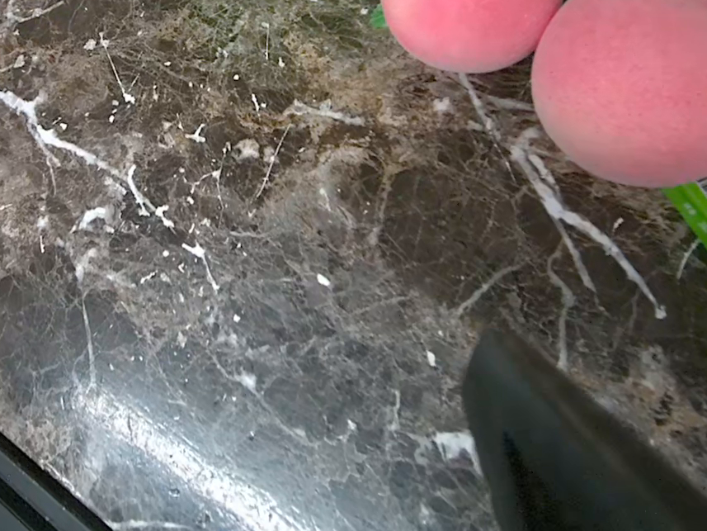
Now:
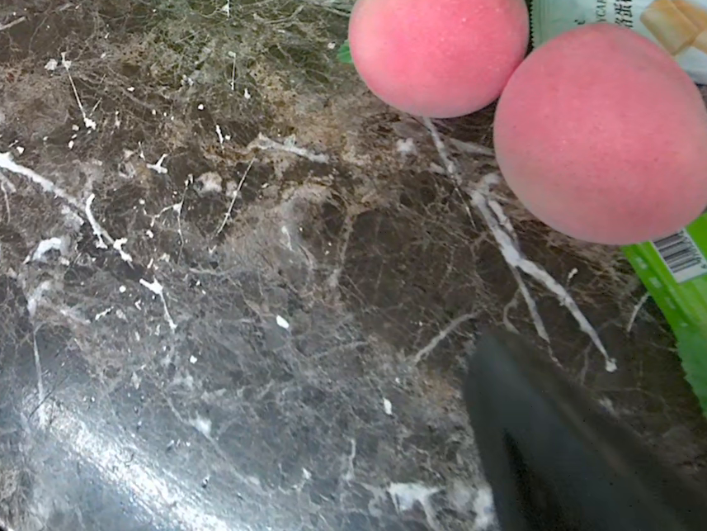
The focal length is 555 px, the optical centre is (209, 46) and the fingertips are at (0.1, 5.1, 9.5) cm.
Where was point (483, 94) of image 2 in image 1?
[520, 45]
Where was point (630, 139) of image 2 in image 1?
[671, 75]
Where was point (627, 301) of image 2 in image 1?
[676, 249]
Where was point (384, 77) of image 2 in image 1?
[417, 33]
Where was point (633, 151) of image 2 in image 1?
[675, 87]
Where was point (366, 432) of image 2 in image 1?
[410, 383]
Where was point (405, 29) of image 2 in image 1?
out of view
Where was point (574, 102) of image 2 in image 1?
[612, 43]
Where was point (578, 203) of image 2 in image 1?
[619, 143]
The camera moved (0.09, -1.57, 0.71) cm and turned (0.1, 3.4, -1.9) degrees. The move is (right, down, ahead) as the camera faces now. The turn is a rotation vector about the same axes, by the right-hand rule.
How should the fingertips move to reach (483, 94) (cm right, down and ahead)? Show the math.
Same point in image 1: (520, 45)
Lens distortion: small, but non-square pixels can throw off triangulation
Depth ≈ 24.5 cm
Right of the camera = (x - centre x) × depth / focal length = (483 - 209) × 24.5 / 555 = 12.1 cm
Down from the camera = (y - centre y) × depth / focal length = (94 - 46) × 24.5 / 555 = 2.1 cm
Offset = (right, down, depth) - fingertips = (12.1, 2.1, 24.5) - (0.1, 5.1, 9.5) = (12.0, -3.0, 15.0) cm
Between the fingers? no
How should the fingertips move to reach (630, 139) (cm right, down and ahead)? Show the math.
Same point in image 1: (671, 75)
Lens distortion: small, but non-square pixels can throw off triangulation
Depth ≈ 19.8 cm
Right of the camera ≈ 15.0 cm
Down from the camera ≈ 3.1 cm
Offset = (right, down, depth) - fingertips = (15.0, 3.1, 19.8) - (0.1, 5.1, 9.5) = (14.9, -2.0, 10.3) cm
Between the fingers? no
